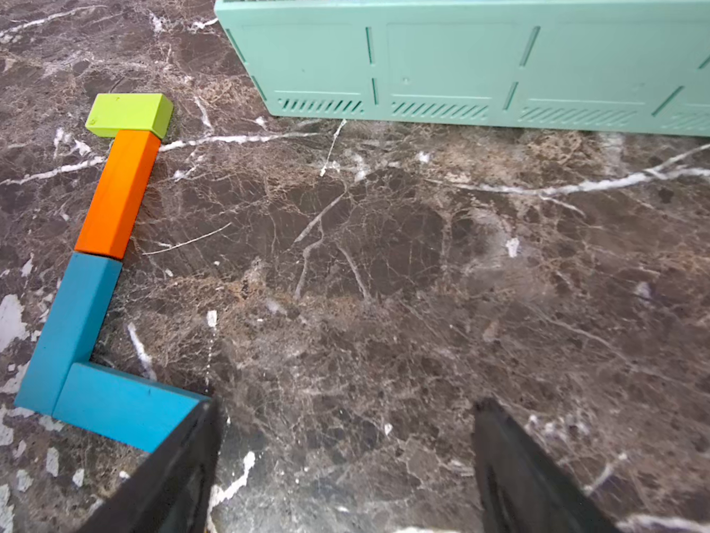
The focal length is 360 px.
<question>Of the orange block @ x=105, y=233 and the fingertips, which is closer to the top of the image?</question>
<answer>the orange block @ x=105, y=233</answer>
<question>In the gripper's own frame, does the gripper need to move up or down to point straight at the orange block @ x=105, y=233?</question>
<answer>down</answer>
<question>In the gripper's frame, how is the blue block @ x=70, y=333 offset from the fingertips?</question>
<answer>left 6.8 in; down 2.8 in; forward 4.2 in</answer>
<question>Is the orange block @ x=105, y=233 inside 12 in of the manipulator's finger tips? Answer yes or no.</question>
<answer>yes</answer>
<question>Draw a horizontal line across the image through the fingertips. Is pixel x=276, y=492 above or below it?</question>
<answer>below</answer>
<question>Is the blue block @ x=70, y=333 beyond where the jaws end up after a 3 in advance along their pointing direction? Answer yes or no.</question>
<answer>yes</answer>
